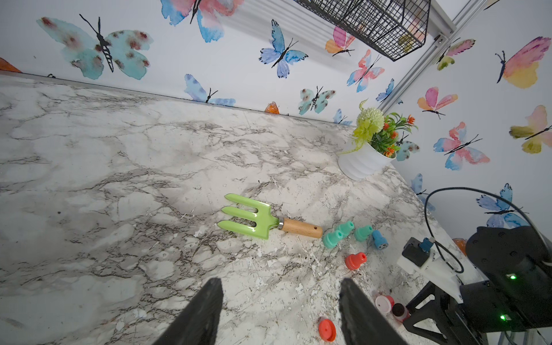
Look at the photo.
(1) Roughly how much farther back than the green hand fork at (254,218) is the point at (429,62)? [centimetres] Don't use digits.
Solution: Thirty-seven centimetres
(2) From this vantage point, how far off is the blue stamp at (380,240)? [centimetres] Don't use digits.
Solution: Forty-five centimetres
(3) checking depth order, the point at (71,11) or the point at (497,75) nearer the camera?
Solution: The point at (71,11)
(4) distance from camera to the point at (492,200)? [centimetres] Don't use digits.
Solution: Sixty-one centimetres
(5) Please report the distance between the lens and the point at (242,144). [centimetres] Don't use digits.
Solution: Forty-five centimetres
